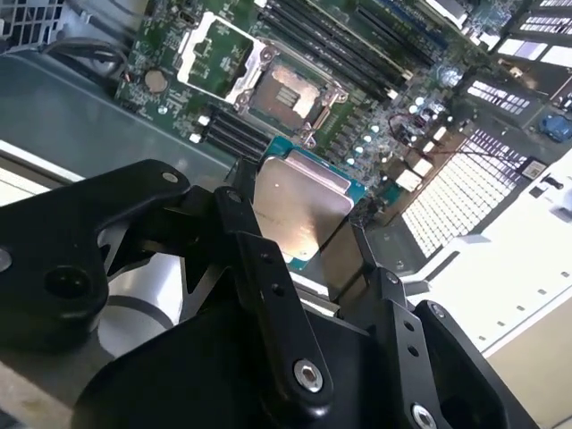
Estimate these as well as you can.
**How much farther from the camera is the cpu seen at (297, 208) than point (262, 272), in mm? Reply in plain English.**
Roughly 59 millimeters farther from the camera.

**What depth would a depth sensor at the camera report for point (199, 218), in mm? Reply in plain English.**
I'd estimate 101 millimeters.

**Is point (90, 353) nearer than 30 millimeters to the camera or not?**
no

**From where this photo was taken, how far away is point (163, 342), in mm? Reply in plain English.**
65 millimeters.

